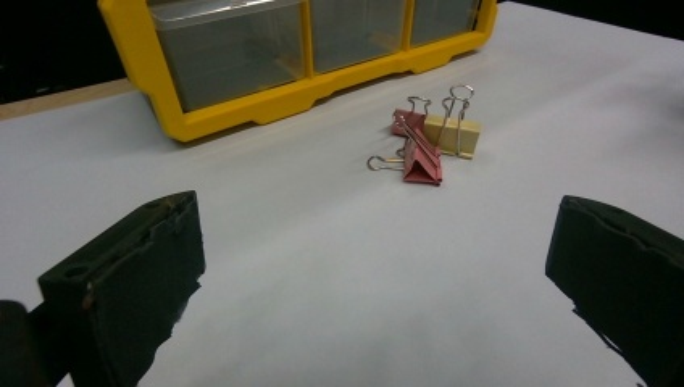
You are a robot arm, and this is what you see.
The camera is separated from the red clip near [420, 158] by 250 millimetres.
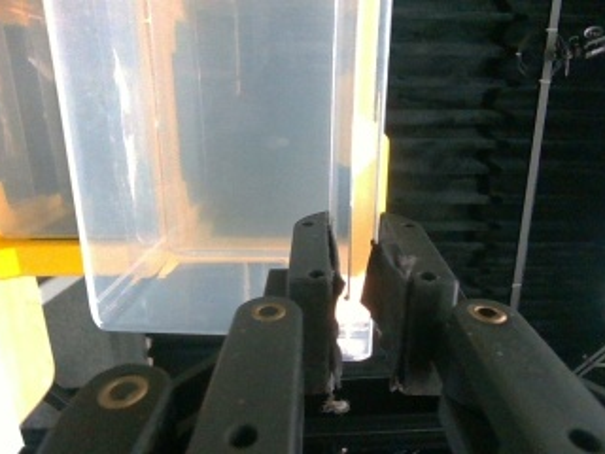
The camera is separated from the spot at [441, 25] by 1943 millimetres.
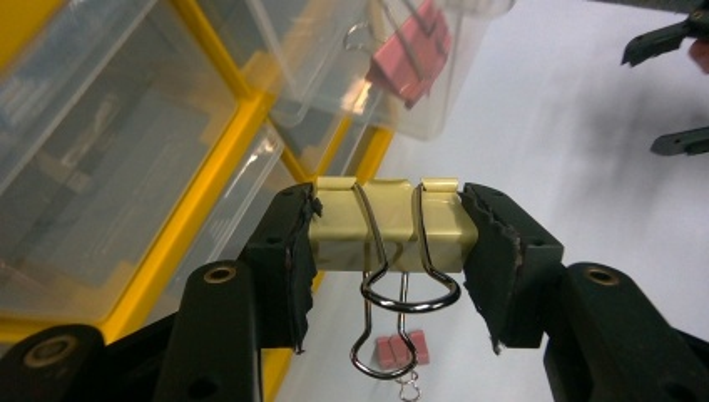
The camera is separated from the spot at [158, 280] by 154 millimetres.
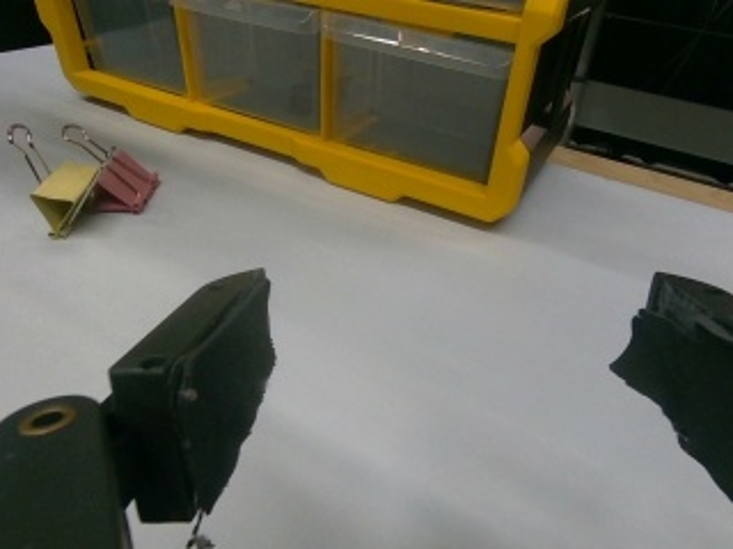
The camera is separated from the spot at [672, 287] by 86 millimetres.
